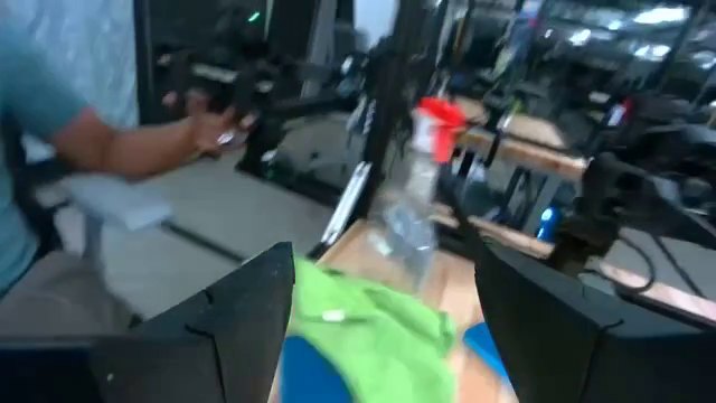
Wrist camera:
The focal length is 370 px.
the green cloth at [382, 336] observed depth (cm) = 42
